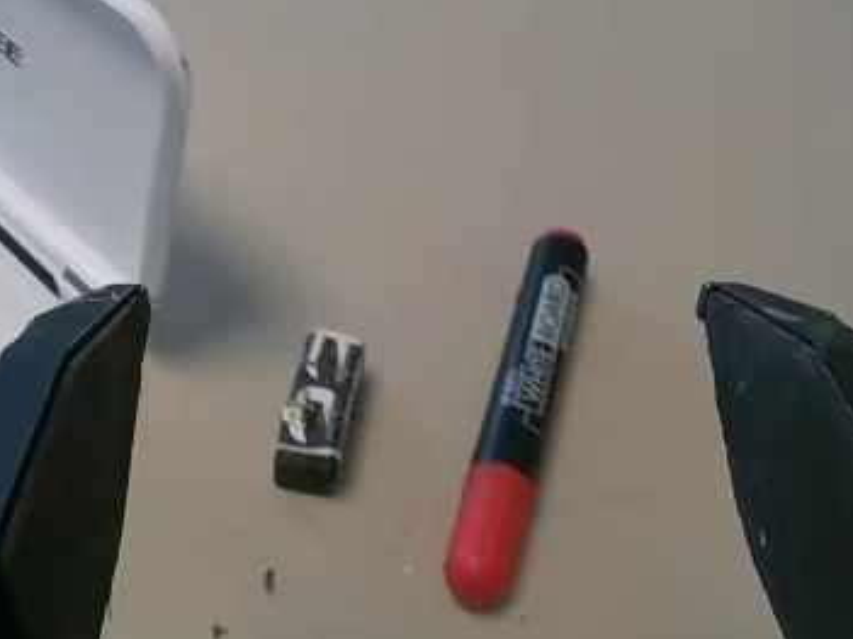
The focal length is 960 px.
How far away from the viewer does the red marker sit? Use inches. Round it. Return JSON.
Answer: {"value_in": 9}
